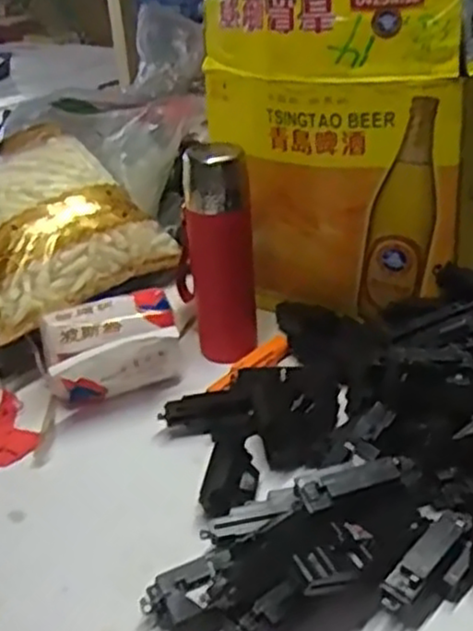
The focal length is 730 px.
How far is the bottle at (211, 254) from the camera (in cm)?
79.4
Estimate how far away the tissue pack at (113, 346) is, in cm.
75.8
